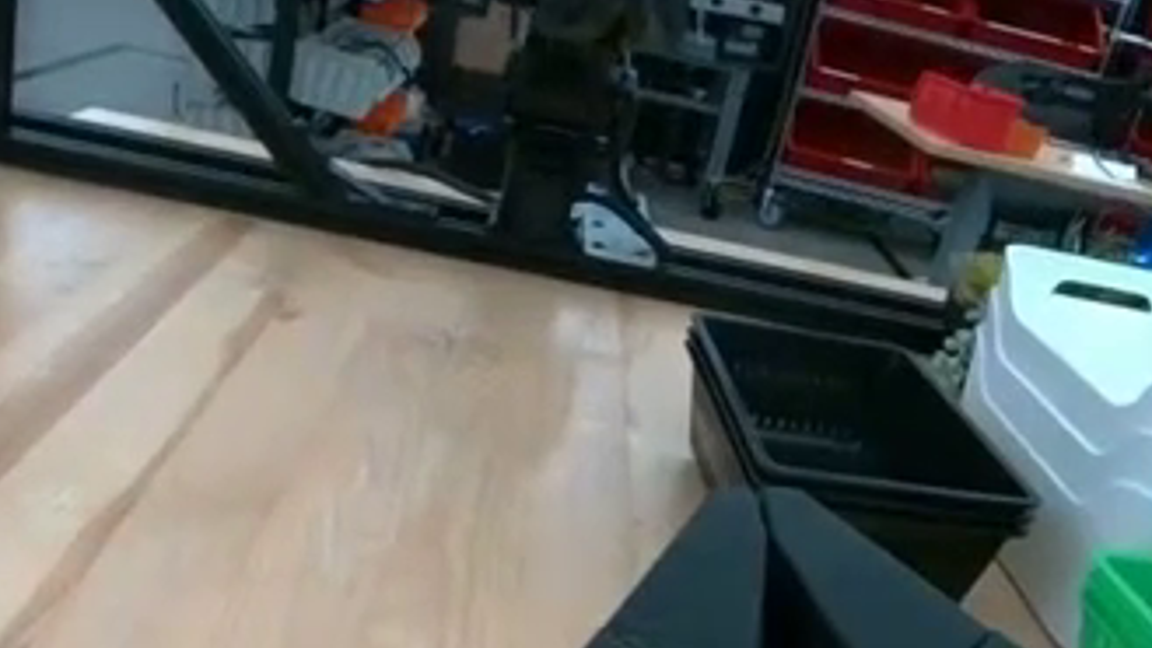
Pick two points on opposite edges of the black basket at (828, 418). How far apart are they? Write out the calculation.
Actual size ≈ 14.9 cm
Edges: (694, 363), (1026, 520)
Size in the image = √((1026 - 694)² + (520 - 363)²) = 367 px
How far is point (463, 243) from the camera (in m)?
0.716
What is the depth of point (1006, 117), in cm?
245.6
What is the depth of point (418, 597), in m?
0.384
